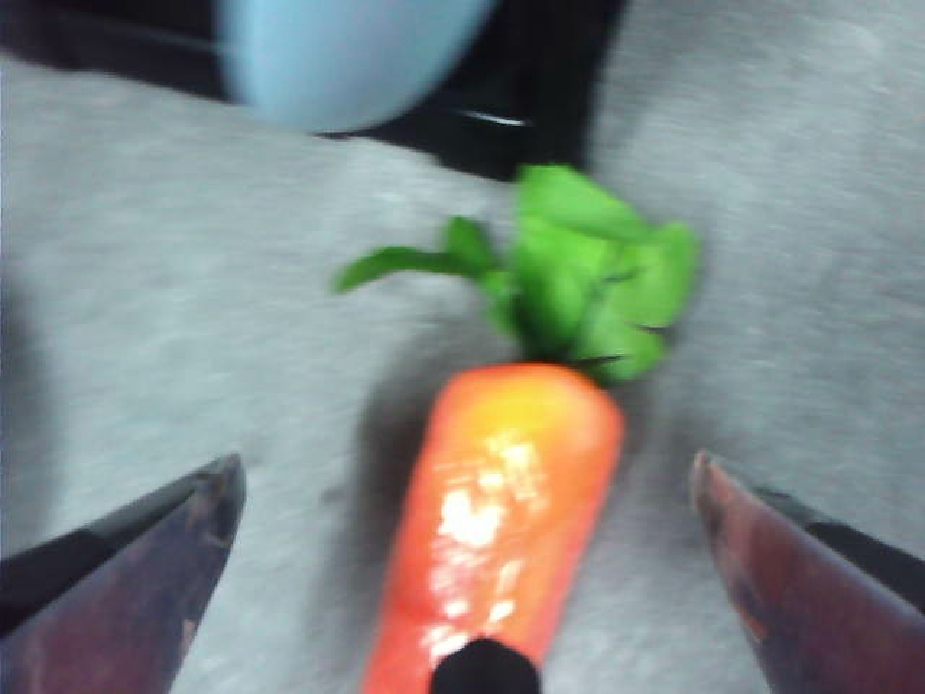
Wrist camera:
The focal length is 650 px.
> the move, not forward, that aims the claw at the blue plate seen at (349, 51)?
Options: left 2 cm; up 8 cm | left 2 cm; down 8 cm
left 2 cm; up 8 cm
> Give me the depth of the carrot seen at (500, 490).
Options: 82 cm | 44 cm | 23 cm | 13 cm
13 cm
